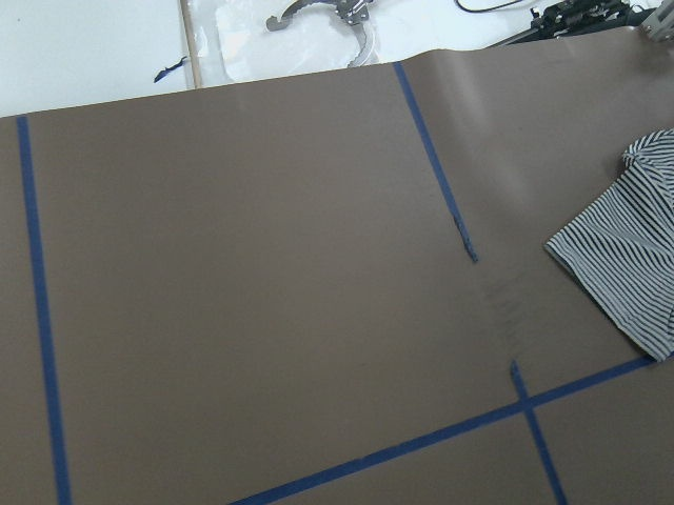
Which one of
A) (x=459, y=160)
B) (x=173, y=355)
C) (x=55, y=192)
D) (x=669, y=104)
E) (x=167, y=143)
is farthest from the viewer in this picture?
(x=669, y=104)

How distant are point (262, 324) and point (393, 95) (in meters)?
0.301

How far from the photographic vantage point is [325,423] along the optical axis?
1.425 ft

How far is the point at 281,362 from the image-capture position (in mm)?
445

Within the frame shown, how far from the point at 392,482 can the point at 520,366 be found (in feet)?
0.552

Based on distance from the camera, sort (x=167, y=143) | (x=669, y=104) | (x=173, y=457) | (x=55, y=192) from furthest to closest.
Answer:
(x=669, y=104) > (x=167, y=143) > (x=55, y=192) > (x=173, y=457)

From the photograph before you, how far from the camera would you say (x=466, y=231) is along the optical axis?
1.706 ft

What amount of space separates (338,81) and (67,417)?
1.401ft

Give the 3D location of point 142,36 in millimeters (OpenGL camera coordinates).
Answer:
(-259, 292, -650)

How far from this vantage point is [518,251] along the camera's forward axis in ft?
1.716

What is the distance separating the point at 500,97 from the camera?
1.927 ft

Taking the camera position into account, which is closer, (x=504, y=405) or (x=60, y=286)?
(x=60, y=286)

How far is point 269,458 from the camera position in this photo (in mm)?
418

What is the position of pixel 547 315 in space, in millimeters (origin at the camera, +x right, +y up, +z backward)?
(216, -62, -505)

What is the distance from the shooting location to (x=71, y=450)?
0.395 m

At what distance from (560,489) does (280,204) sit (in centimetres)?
37.8

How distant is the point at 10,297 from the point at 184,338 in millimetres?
154

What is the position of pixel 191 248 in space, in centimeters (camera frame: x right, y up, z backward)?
(-13.9, 0.6, -46.5)

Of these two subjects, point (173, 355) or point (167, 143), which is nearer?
point (173, 355)

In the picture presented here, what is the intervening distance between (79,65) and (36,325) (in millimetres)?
368

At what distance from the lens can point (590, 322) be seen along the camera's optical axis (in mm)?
511

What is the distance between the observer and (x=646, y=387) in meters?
0.497

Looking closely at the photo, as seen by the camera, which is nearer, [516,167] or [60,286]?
[60,286]
